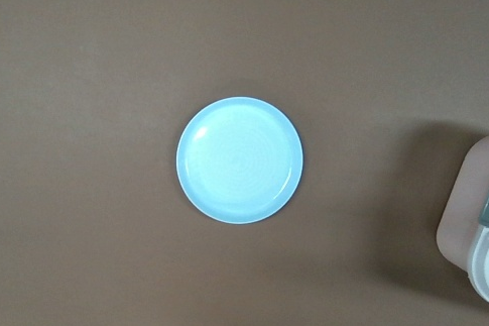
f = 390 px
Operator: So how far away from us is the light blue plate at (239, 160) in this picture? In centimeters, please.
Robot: The camera is 59.1 cm from the light blue plate at (239, 160).
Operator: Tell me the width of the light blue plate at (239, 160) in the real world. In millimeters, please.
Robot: About 186 mm, judging by the image.
